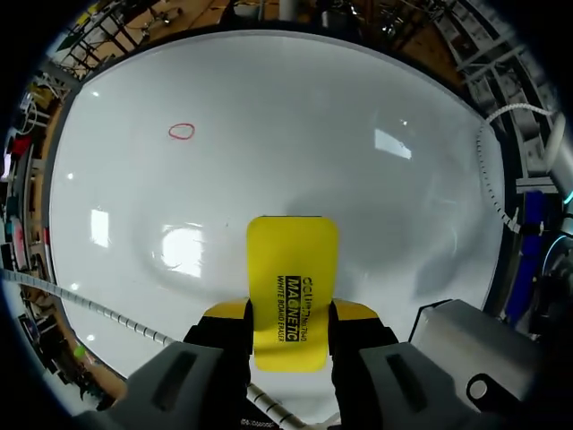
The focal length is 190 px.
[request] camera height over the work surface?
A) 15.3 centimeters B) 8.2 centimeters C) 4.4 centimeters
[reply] A
